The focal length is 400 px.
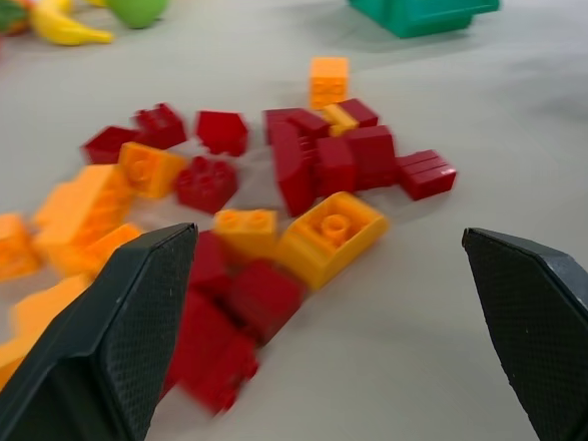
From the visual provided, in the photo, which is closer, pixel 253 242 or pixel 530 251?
pixel 530 251

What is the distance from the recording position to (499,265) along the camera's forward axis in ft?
0.28

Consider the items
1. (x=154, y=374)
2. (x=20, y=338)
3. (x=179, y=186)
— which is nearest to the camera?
(x=154, y=374)

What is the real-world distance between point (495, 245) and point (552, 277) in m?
0.02

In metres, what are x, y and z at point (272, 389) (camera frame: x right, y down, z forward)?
(-0.008, 0.067, 0.158)

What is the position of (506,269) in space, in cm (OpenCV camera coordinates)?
(4.5, 1.0, 8.2)

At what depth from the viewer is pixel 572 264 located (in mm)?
72

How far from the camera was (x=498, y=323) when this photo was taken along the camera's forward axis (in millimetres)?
85

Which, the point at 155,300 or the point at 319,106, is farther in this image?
the point at 319,106

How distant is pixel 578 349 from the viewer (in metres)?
0.06

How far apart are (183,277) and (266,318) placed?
0.08 metres

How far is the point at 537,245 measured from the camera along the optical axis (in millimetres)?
81

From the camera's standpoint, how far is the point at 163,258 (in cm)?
8.0

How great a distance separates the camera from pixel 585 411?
61 mm

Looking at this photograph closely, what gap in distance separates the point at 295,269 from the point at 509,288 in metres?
0.13

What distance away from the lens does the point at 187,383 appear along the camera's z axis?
0.482 ft

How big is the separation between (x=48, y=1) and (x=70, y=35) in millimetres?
48

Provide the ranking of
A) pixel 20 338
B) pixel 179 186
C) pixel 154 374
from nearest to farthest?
pixel 154 374 < pixel 20 338 < pixel 179 186

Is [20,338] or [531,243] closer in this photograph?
[531,243]

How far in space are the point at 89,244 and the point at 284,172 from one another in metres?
0.11

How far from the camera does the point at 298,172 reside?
21.9cm

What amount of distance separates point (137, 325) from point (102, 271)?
13 mm

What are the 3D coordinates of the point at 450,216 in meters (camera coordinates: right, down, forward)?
(0.090, -0.002, 0.226)
